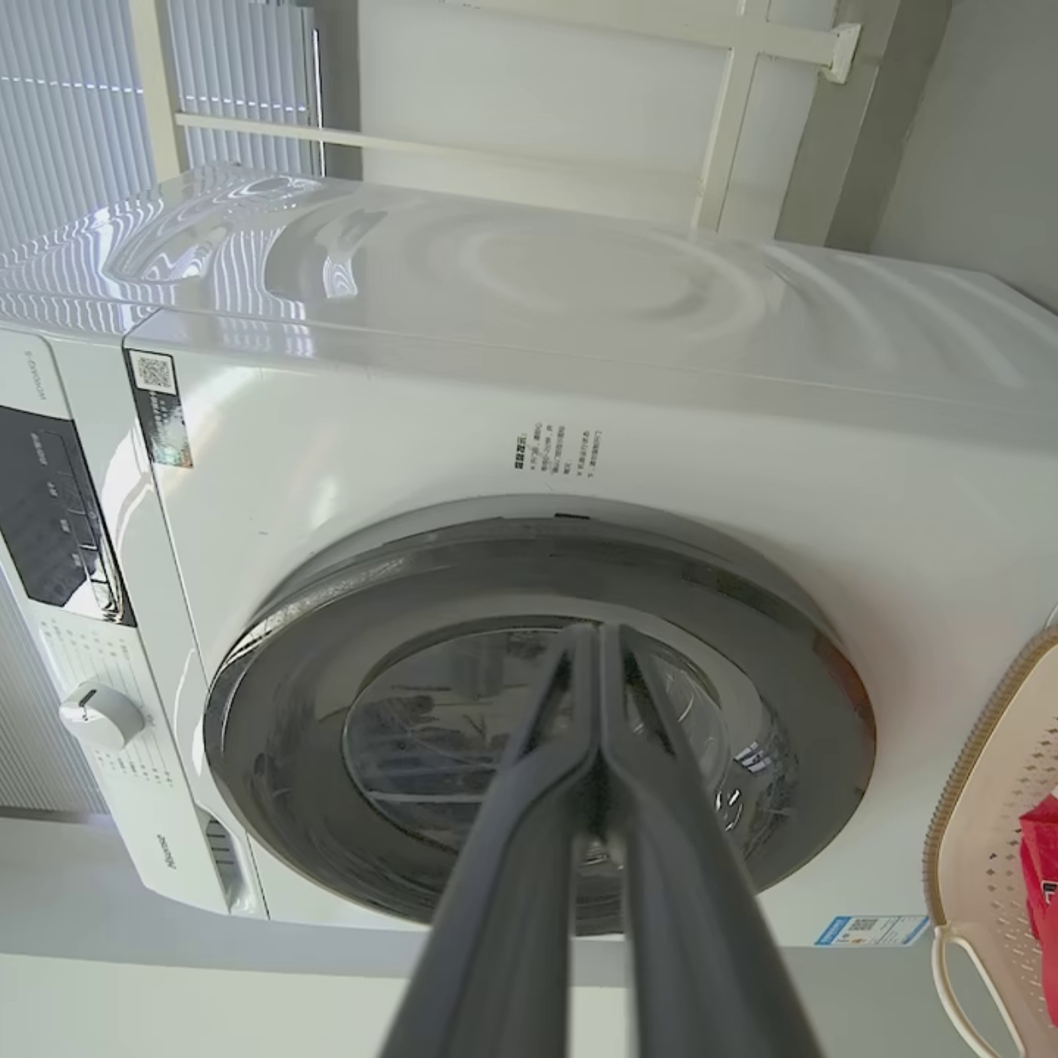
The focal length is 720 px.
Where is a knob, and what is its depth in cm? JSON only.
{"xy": [102, 717], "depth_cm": 52.8}
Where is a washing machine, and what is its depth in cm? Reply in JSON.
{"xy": [376, 428], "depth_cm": 39.2}
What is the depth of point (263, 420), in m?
0.391
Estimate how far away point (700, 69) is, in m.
1.006
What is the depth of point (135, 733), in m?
0.547
